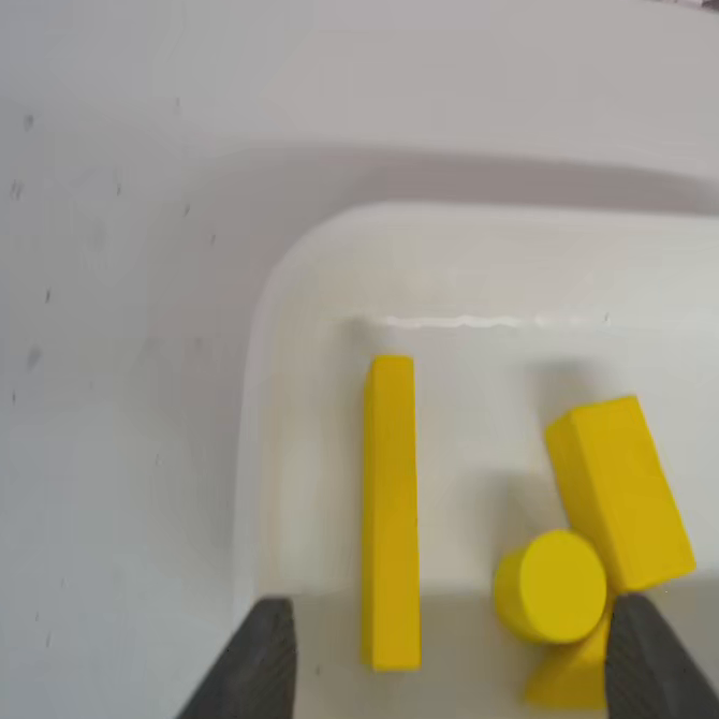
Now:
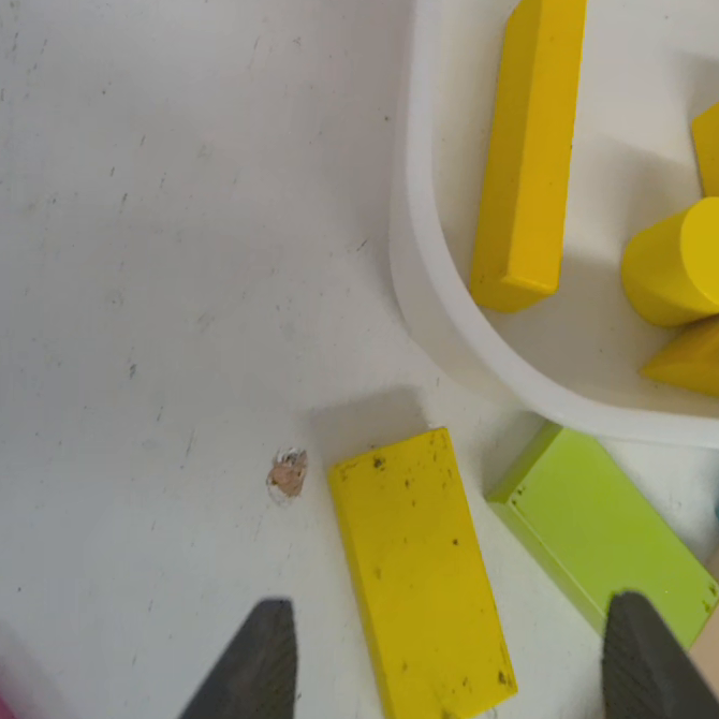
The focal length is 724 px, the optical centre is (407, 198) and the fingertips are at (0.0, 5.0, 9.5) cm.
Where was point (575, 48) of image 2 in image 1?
[409, 425]
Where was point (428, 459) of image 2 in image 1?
out of view
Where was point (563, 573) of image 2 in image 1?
out of view
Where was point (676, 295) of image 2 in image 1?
[530, 629]
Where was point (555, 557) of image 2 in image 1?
out of view
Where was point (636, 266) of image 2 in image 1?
[500, 597]
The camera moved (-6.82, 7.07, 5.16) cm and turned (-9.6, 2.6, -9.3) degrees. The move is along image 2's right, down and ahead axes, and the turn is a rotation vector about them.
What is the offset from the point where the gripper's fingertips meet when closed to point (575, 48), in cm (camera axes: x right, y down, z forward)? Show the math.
In image 1: (409, 425)
Lens distortion: small, but non-square pixels can throw off triangulation
Estimated depth ≈ 21.7 cm
Right of the camera ≈ 5.0 cm
Down from the camera ≈ -4.2 cm
From the fingertips = (right, down, depth) - fingertips = (5.0, -4.2, 21.7) - (0.0, 5.0, 9.5) = (5.0, -9.2, 12.2) cm
Is that point where the fingertips would close? no
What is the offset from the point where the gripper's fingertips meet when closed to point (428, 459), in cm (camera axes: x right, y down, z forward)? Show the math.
In image 1: out of view, so can't triangulate
Estimated depth ≈ 18.7 cm
Right of the camera ≈ 0.5 cm
Down from the camera ≈ 6.3 cm
From the fingertips = (right, down, depth) - fingertips = (0.5, 6.3, 18.7) - (0.0, 5.0, 9.5) = (0.5, 1.3, 9.2) cm
Is that point where the fingertips would close? no
